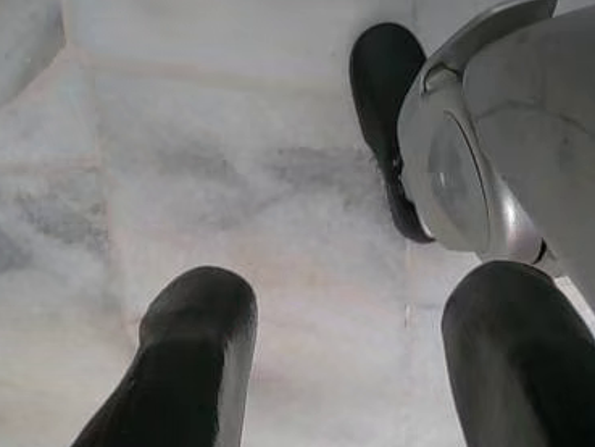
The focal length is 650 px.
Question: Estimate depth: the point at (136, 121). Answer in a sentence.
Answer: The distance from the camera to the point at (136, 121) is 585 mm.

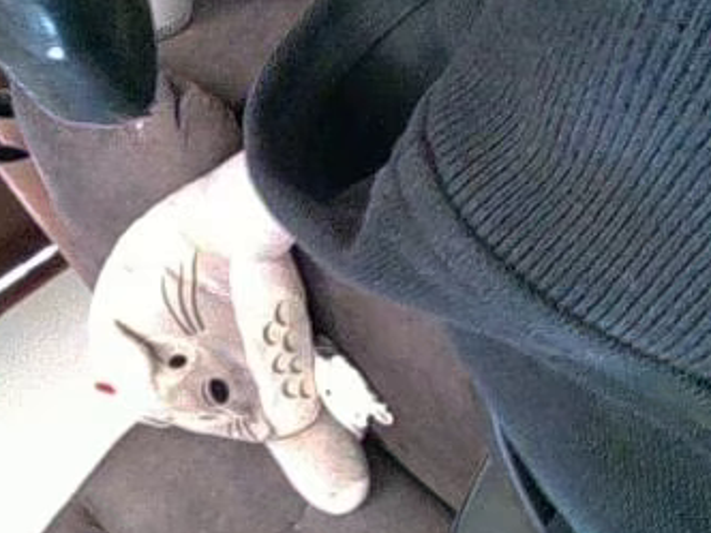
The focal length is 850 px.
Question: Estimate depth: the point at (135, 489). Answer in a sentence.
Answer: The distance from the camera to the point at (135, 489) is 1033 mm.

